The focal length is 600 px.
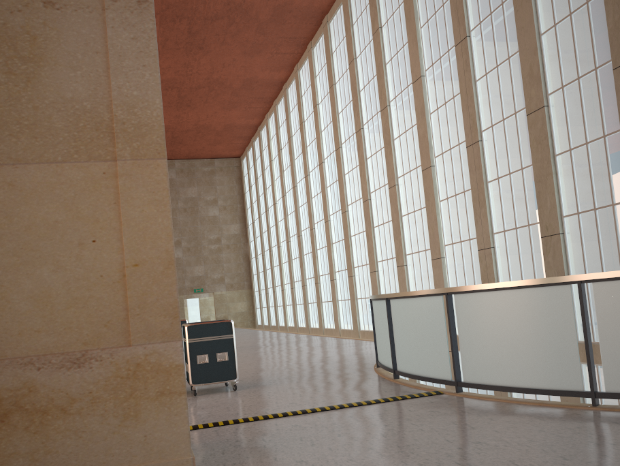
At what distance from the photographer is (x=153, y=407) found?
647 cm

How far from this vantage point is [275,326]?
5172 centimetres

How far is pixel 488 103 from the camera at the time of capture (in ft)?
63.9

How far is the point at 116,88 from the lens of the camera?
6849mm

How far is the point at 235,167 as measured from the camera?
62600 millimetres

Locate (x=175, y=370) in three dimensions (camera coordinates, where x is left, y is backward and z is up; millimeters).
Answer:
(1491, -6592, -1532)

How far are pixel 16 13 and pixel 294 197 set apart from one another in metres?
36.2

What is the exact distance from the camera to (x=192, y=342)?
41.5 ft

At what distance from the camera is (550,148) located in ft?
54.6

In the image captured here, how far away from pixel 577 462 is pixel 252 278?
55.6 m

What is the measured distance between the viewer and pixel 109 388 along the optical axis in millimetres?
6382

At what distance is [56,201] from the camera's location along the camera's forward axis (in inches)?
257

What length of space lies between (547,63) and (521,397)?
32.3 ft

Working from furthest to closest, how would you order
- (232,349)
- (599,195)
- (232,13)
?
(232,13) → (599,195) → (232,349)

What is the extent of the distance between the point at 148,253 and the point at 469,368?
221 inches

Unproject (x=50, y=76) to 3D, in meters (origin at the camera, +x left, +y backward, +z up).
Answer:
(2.87, -6.70, 1.72)

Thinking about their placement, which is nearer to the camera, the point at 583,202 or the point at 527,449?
the point at 527,449

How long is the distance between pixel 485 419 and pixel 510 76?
1320 centimetres

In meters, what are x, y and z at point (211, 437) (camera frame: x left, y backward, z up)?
(1.37, -8.26, -2.85)

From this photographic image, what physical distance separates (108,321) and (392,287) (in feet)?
72.2

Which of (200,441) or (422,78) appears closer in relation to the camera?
(200,441)

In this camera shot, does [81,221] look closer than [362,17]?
Yes

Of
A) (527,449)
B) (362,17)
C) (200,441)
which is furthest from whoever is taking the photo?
(362,17)
